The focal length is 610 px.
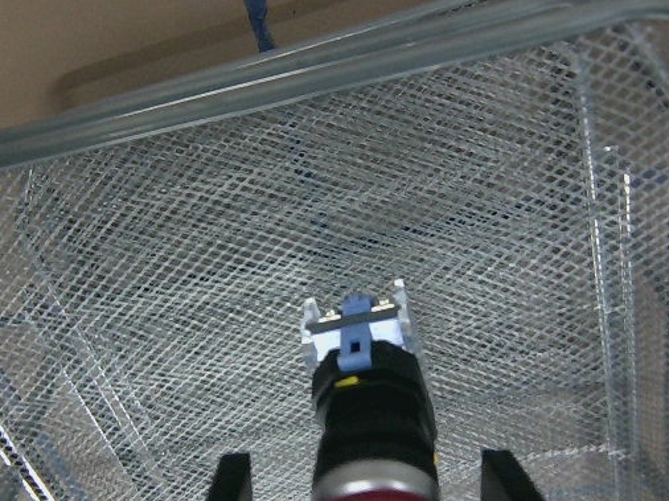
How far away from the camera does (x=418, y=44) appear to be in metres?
0.138

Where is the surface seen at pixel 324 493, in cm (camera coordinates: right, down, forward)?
(-0.3, 6.1, 15.4)

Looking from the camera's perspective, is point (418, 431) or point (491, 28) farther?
point (418, 431)

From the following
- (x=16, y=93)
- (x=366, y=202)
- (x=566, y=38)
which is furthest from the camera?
(x=16, y=93)

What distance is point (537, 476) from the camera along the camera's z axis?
304 millimetres

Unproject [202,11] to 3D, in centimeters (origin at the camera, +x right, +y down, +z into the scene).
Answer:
(-6.2, -11.3, 28.7)

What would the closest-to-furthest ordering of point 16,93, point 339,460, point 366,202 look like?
point 339,460, point 366,202, point 16,93

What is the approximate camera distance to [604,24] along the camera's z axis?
5.18 inches

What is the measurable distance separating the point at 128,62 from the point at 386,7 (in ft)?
0.418

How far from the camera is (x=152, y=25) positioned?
291mm

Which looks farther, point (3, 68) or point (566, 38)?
point (3, 68)

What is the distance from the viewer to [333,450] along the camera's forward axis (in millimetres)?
164

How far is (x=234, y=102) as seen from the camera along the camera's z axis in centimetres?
14.6

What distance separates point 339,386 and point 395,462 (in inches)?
1.48

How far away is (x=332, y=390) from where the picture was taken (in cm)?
18.9

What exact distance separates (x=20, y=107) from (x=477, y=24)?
0.261 m

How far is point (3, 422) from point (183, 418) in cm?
8.1

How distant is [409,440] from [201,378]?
155 mm

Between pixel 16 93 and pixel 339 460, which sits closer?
pixel 339 460

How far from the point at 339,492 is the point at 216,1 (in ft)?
0.751

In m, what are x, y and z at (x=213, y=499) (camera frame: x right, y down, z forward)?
(-0.026, 0.053, 0.129)

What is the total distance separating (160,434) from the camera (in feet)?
1.000

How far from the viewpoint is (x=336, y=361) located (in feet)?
0.655
